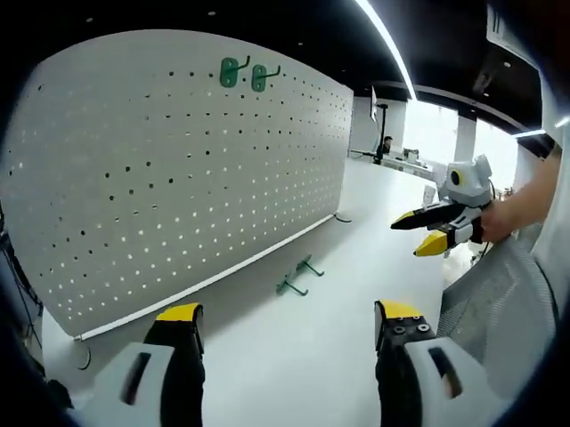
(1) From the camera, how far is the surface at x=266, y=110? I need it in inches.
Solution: 10.0in.
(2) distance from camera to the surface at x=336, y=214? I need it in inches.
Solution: 22.4in.
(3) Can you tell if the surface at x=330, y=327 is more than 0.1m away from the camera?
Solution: Yep.
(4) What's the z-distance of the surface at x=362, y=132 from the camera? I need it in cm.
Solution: 464.8cm.
